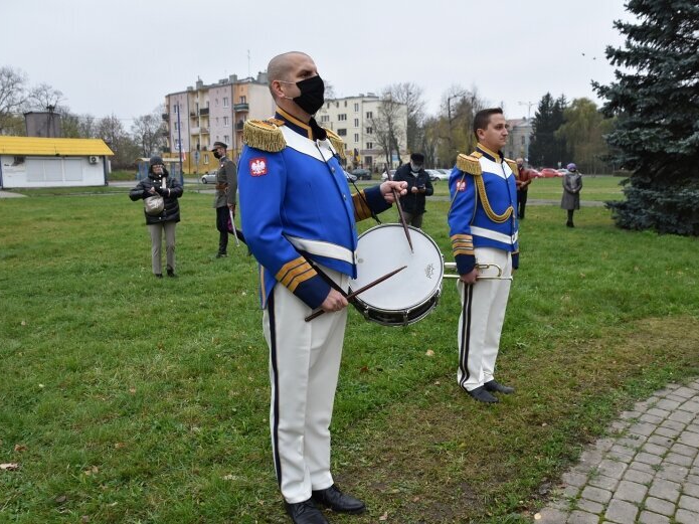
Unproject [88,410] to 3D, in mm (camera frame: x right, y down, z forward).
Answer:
(-2070, 1179, 4673)

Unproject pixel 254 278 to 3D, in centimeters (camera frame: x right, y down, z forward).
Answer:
(-156, 27, 965)

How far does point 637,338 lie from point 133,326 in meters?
5.74

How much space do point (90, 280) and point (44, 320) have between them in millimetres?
2583

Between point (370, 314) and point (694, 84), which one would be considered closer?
point (370, 314)

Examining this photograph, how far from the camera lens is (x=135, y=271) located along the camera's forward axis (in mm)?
10627

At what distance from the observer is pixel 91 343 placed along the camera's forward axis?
6331 mm

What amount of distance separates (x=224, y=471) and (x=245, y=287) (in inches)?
215

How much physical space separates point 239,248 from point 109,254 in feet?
8.80

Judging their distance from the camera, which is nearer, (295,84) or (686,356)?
(295,84)

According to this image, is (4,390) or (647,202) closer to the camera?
(4,390)

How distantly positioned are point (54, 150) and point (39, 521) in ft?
169

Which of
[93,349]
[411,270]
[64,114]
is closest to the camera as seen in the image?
[411,270]

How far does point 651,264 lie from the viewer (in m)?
10.1

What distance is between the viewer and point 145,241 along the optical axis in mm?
14065

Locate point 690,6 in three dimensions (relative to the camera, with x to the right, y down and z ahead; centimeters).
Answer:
(770, -577, 1291)

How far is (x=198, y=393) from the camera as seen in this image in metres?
4.99

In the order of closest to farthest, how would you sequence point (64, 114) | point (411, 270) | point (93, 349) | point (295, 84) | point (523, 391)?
point (295, 84)
point (411, 270)
point (523, 391)
point (93, 349)
point (64, 114)

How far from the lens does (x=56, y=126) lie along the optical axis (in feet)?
185

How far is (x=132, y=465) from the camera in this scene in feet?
12.6

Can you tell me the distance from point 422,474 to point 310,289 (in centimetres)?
166

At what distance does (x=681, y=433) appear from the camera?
13.6 ft

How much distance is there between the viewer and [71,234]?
15.8m
